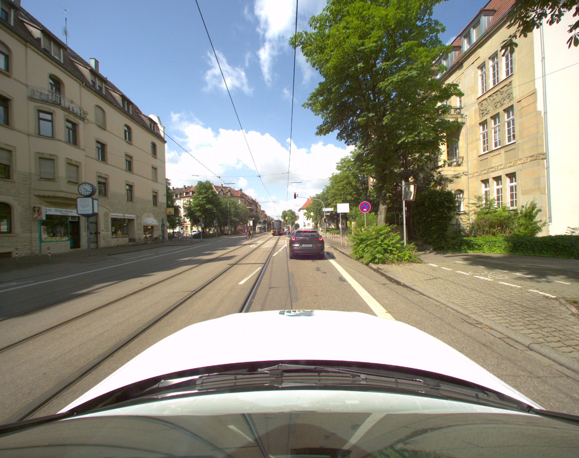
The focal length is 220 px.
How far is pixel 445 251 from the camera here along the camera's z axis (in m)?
10.8

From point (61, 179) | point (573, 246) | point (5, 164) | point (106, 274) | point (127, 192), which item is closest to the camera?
point (106, 274)

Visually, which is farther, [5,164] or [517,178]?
[5,164]

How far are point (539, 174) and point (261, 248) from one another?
17.3 metres

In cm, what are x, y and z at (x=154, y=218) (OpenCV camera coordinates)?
(-1934, -125, 3014)

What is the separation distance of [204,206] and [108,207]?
88.9 feet

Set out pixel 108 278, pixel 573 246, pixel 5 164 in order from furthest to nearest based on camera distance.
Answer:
1. pixel 5 164
2. pixel 573 246
3. pixel 108 278

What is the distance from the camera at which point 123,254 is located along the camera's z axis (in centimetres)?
1787

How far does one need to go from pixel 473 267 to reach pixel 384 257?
289 cm

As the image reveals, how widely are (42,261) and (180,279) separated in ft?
43.6

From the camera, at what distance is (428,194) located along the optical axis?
11.9 m

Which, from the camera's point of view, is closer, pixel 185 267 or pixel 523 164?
pixel 185 267

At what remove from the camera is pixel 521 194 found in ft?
42.0

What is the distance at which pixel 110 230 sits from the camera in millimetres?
22384

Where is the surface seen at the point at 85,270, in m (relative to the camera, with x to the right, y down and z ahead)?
(-10.05, 2.01, 10.47)

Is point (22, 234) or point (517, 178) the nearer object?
point (517, 178)

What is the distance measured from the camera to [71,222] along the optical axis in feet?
61.2

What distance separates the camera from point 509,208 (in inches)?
530

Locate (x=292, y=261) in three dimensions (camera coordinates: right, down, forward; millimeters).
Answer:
(-51, 1552, 10045)

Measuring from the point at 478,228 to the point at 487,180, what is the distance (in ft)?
13.7

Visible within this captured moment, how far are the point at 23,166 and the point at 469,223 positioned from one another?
102 feet

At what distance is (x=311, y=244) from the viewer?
1062 centimetres

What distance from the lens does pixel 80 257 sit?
1490 cm
